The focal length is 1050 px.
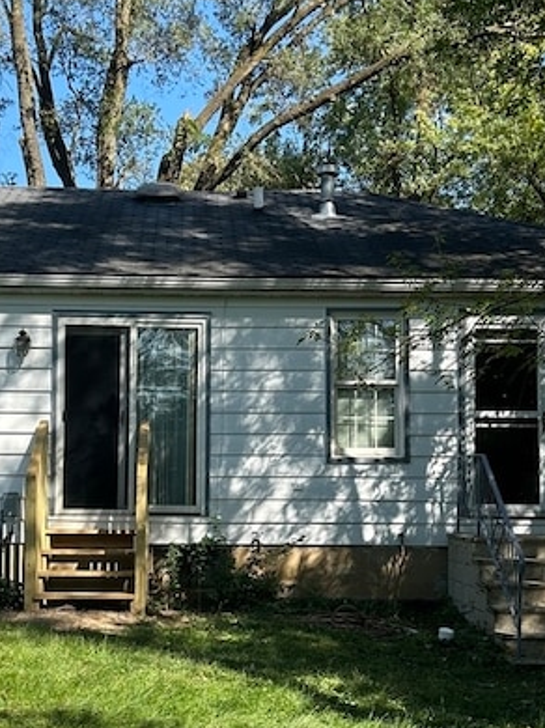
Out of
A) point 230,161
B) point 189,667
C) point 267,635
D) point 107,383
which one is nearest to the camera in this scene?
point 189,667

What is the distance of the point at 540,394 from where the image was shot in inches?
406

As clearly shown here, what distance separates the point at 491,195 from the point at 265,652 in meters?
14.5

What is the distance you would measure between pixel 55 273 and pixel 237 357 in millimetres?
1922

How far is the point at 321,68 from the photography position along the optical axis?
74.7 feet

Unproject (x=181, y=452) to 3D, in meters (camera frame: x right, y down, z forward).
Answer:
(-0.89, 0.87, 10.15)

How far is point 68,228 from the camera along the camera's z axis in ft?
37.7

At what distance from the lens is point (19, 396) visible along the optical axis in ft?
32.7

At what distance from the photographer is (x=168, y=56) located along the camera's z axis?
74.6ft

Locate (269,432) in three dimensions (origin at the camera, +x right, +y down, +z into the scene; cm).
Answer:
(-3, 67, 1014)

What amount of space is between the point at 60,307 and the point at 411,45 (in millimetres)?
12830

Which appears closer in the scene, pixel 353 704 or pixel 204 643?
pixel 353 704

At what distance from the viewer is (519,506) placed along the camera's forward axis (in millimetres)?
10112

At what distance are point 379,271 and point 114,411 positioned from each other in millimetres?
2886

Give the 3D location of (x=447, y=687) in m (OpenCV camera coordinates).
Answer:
(1.11, 2.07, 6.64)

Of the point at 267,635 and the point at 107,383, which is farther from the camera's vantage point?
the point at 107,383

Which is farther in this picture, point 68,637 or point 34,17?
point 34,17

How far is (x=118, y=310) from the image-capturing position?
1017 cm

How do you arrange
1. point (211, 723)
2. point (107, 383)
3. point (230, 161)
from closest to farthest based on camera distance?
1. point (211, 723)
2. point (107, 383)
3. point (230, 161)

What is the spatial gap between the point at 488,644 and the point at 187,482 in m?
3.39

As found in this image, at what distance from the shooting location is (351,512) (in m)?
10.1

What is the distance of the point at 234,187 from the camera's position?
2386 centimetres

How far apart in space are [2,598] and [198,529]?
6.40 ft
